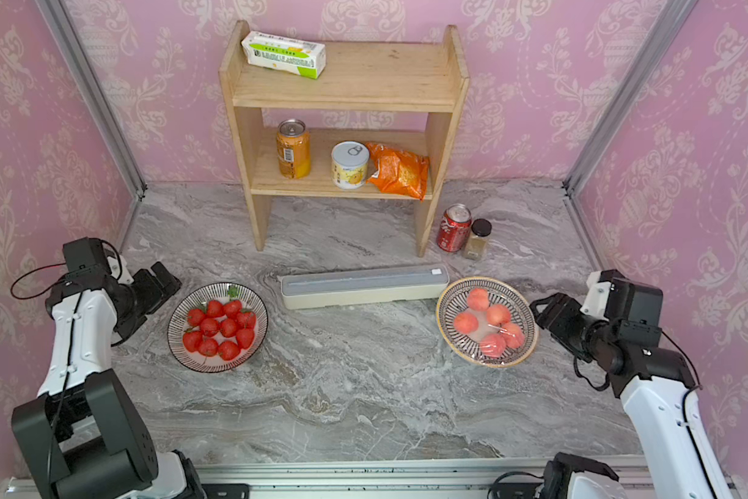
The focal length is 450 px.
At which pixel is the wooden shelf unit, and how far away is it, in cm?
(347, 120), 110.5 cm
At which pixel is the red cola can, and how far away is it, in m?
(453, 230), 1.021 m
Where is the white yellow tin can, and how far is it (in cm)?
(349, 159), 90.2 cm
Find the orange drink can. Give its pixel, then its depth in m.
(293, 141), 0.862 m
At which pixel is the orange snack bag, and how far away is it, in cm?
(397, 171), 89.1 cm
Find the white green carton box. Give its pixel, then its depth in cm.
(305, 58), 77.3 cm
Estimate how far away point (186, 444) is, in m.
0.83
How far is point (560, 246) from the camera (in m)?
1.11
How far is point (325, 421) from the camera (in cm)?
84.6
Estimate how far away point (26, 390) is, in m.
0.83
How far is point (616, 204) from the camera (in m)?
1.09
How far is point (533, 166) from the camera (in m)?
1.23
